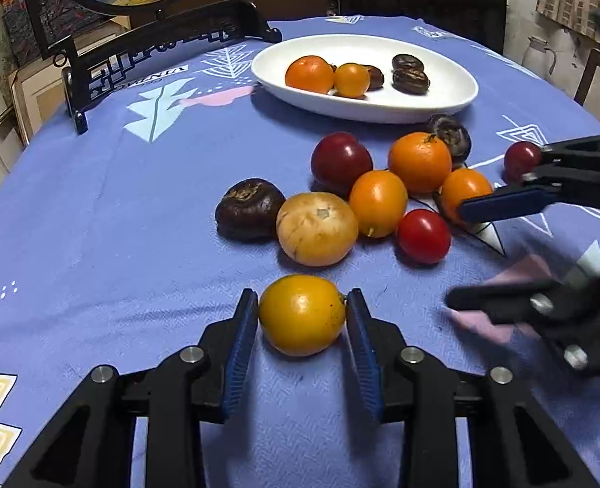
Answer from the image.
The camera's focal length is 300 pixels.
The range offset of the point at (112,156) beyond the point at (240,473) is 0.157 m.
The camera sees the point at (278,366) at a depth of 0.132 m.
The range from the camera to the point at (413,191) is 0.189 m.
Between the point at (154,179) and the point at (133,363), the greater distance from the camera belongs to the point at (154,179).
